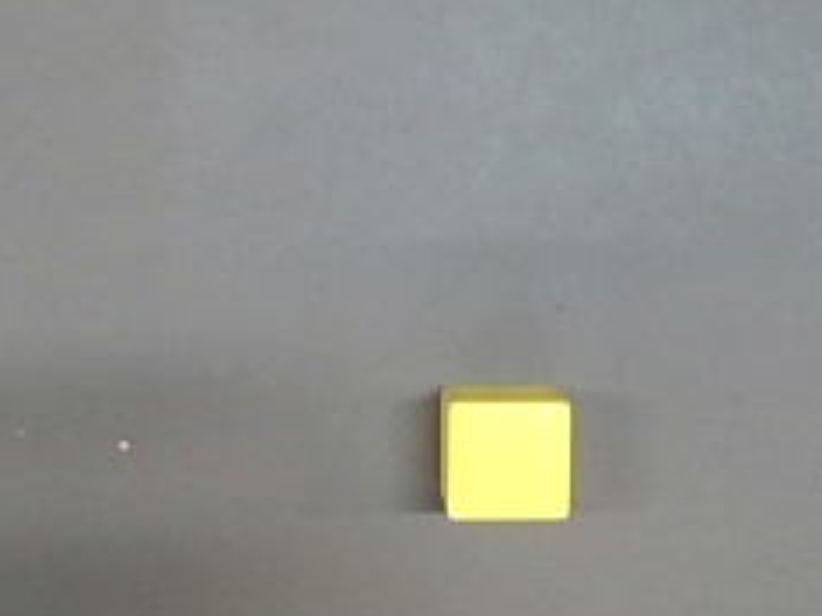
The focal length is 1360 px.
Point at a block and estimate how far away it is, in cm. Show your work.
Pixel: (505, 456)
Endpoints: (438, 455), (575, 455)
Span in pixels = 575 - 438 = 137 px
Actual span ≈ 5.6 cm
Depth = focal length × actual span / span in pixels = 1360 × 5.6 / 137 = 55.6 cm
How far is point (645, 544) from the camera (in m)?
0.607
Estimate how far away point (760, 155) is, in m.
0.586
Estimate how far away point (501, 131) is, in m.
0.585
